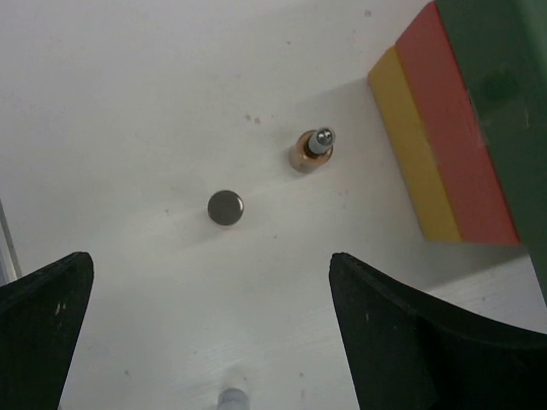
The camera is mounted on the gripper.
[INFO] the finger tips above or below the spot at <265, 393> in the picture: above
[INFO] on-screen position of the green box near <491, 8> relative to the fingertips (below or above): above
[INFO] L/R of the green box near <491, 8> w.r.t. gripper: right
